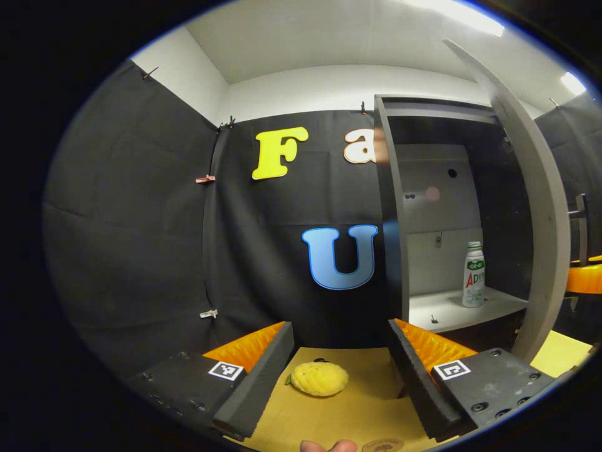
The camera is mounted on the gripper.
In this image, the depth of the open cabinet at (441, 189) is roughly 57.0 cm.
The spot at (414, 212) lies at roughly 59.5 cm from the camera.
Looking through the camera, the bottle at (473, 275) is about 35.2 cm away.
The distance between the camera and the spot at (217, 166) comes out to 97.0 cm.
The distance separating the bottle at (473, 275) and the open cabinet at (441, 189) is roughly 37.6 cm.
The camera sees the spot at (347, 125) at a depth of 91.4 cm.
